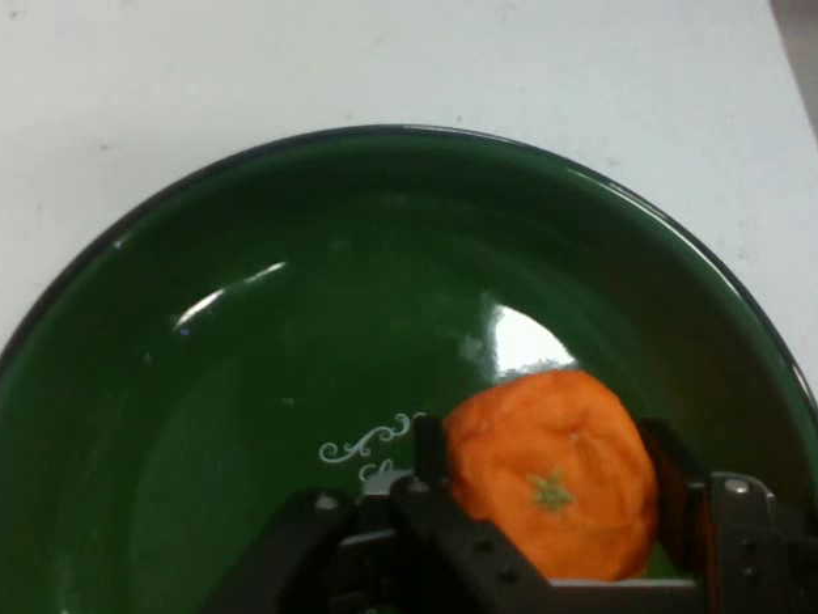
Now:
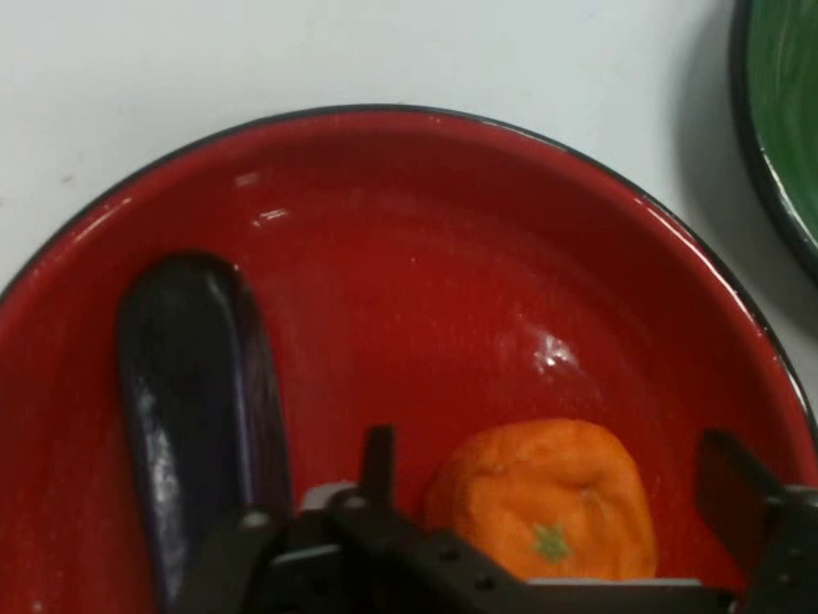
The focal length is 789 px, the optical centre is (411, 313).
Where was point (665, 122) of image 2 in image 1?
out of view
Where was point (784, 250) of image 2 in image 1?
out of view
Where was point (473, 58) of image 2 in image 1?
out of view
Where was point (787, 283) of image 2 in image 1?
out of view
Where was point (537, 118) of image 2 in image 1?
out of view
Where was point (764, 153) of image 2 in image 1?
out of view
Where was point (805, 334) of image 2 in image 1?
out of view
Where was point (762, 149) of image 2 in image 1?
out of view
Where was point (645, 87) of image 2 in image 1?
out of view
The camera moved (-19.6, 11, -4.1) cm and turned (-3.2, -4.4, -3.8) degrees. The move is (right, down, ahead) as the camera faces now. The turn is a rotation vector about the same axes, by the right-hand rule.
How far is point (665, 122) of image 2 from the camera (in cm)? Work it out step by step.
In image 1: out of view, so can't triangulate
Depth by eye ≈ 26.3 cm
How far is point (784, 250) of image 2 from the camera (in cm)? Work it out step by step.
In image 1: out of view, so can't triangulate
Depth by eye ≈ 25.6 cm
